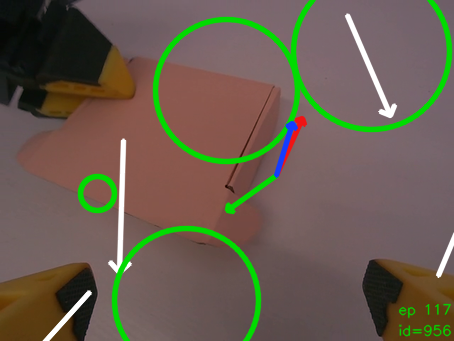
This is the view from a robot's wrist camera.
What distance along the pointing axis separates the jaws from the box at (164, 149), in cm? 11.4
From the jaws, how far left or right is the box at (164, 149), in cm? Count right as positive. -4.7
